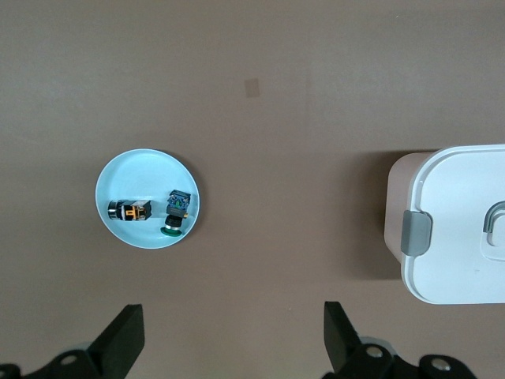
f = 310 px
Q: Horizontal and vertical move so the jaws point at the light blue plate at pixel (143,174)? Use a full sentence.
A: Relative to where the gripper currently aims, the light blue plate at pixel (143,174) lies 193 mm left and 62 mm up.
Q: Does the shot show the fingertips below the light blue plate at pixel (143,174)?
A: Yes.
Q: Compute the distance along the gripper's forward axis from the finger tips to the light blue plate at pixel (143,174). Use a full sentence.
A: For the fingertips to be even with the light blue plate at pixel (143,174), the arm must advance 395 mm.
